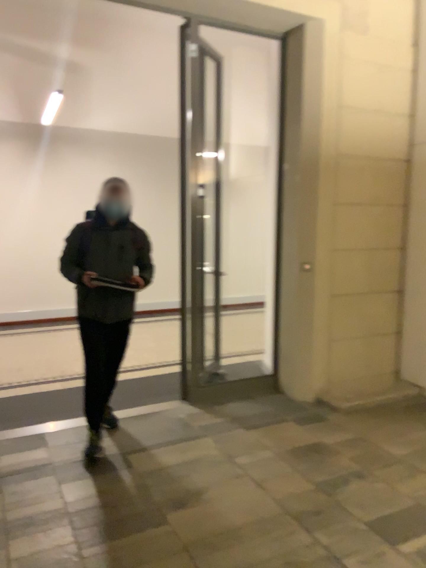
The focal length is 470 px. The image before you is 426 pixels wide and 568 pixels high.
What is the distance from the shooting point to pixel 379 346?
422cm

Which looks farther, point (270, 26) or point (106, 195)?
point (270, 26)

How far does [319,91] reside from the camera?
12.3 ft

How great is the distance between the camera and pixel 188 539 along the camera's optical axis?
227cm

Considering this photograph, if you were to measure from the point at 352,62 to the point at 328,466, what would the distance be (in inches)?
120

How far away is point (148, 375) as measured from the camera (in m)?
4.60

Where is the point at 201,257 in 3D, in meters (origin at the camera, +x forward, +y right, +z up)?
(3.78, -0.08, 0.16)

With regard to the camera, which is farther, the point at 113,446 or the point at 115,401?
the point at 115,401

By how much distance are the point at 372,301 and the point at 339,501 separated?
6.53 feet

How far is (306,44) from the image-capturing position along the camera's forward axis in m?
3.79

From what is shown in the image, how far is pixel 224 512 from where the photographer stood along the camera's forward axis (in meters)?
2.47

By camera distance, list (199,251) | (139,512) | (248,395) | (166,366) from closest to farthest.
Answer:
(139,512) < (199,251) < (248,395) < (166,366)

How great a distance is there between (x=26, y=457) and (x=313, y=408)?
2.20 meters

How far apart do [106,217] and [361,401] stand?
265 cm

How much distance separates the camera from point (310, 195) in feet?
12.8

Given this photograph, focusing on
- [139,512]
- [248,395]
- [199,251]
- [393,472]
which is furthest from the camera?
[248,395]

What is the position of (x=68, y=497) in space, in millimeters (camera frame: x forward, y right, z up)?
(2590, -790, -1208)

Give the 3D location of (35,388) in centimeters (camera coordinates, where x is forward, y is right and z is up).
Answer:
(432, -162, -102)

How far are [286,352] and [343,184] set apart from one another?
1.55 metres

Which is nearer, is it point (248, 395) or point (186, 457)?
point (186, 457)

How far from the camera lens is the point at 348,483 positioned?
2.75 meters

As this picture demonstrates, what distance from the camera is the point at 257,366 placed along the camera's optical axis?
4578 mm

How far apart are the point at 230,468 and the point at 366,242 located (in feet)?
7.28
